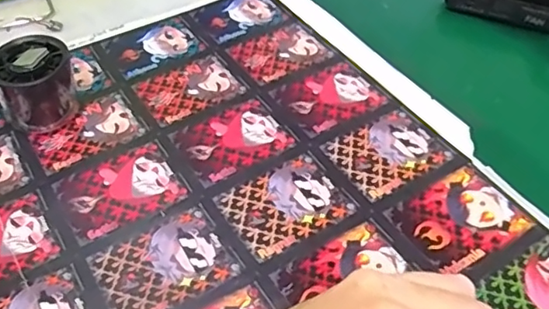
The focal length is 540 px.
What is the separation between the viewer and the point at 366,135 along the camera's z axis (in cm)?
42.2

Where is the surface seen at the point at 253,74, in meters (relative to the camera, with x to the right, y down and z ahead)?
(-0.018, -0.067, 0.455)

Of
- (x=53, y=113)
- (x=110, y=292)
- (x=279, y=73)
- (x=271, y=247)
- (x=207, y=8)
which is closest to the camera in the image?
(x=110, y=292)

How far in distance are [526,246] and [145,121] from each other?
0.269 m

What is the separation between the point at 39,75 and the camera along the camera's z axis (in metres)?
0.366

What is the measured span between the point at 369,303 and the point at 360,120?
24.4 centimetres

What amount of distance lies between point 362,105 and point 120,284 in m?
0.231

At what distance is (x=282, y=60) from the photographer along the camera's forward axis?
0.468 meters

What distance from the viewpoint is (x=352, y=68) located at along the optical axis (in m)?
0.471

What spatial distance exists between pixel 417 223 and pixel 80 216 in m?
0.221

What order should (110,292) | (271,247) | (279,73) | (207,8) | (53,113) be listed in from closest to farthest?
1. (110,292)
2. (271,247)
3. (53,113)
4. (279,73)
5. (207,8)

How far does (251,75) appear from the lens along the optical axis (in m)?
0.454

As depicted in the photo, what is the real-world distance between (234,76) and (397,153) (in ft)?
0.466

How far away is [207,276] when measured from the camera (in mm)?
333

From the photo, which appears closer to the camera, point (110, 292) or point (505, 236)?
point (110, 292)

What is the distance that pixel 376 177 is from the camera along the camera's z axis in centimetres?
39.8

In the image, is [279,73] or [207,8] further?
[207,8]

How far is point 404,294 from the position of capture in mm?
213

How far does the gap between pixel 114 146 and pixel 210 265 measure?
12.0 cm

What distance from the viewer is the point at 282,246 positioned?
0.355 m

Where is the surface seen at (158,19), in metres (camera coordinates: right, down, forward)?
(-0.110, -0.127, 0.496)

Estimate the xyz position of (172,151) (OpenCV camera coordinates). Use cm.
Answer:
(-7.5, -0.3, 39.3)

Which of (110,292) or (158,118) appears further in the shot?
(158,118)
